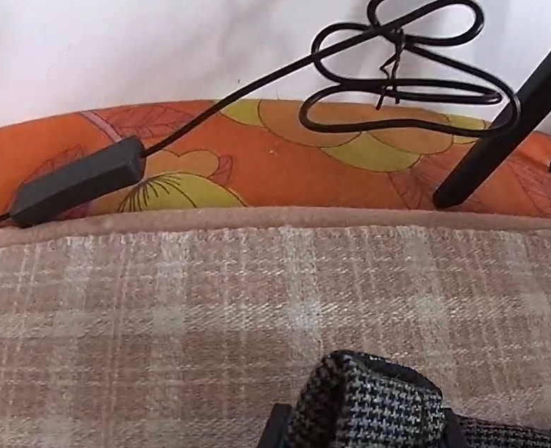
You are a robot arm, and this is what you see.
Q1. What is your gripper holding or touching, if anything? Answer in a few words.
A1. A dark houndstooth-patterned fabric

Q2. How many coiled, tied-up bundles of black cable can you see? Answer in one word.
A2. One

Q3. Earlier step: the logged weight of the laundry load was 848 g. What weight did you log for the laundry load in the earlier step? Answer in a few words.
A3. 848 g

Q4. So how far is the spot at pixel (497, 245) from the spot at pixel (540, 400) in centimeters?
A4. 6.8 cm.

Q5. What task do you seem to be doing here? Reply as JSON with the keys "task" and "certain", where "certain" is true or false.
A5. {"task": "handling a piece of houndstooth-patterned fabric, perhaps folding or moving it", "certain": false}

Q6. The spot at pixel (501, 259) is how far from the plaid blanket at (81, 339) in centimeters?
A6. 16.5 cm.

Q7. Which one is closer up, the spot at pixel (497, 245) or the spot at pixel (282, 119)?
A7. The spot at pixel (497, 245).

